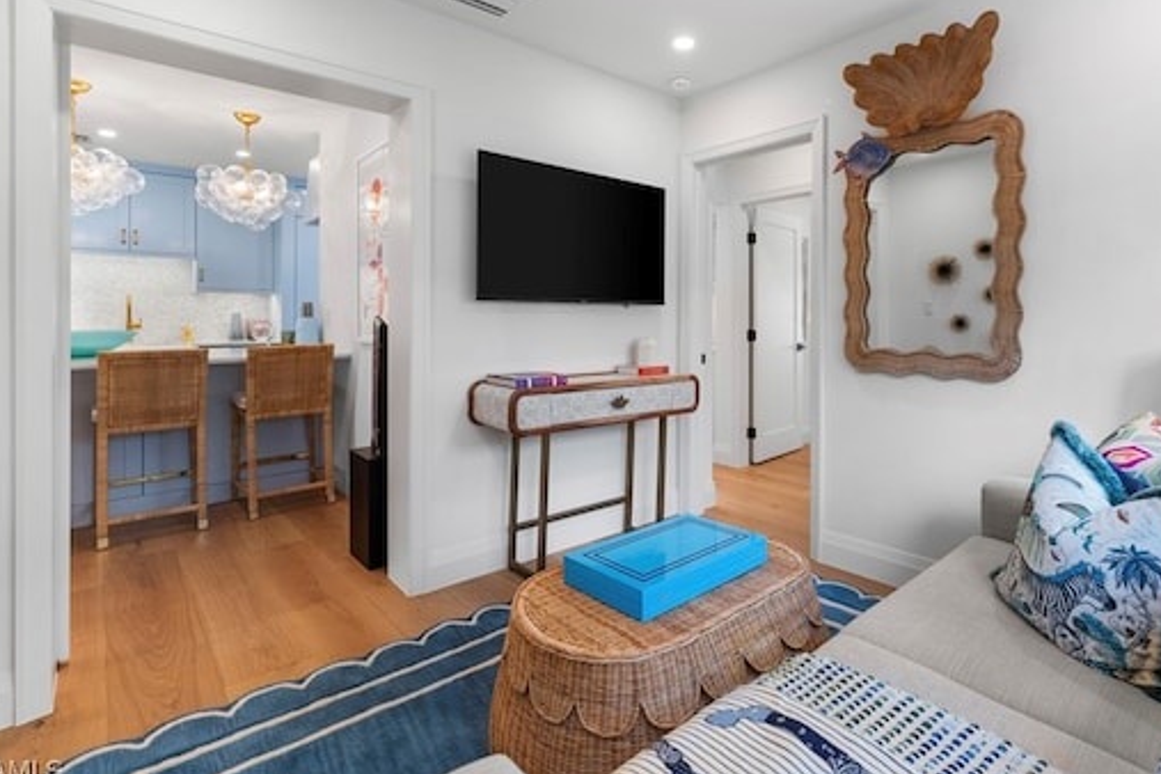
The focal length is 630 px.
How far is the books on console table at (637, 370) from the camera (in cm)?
333.4
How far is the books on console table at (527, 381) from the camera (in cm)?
274.3
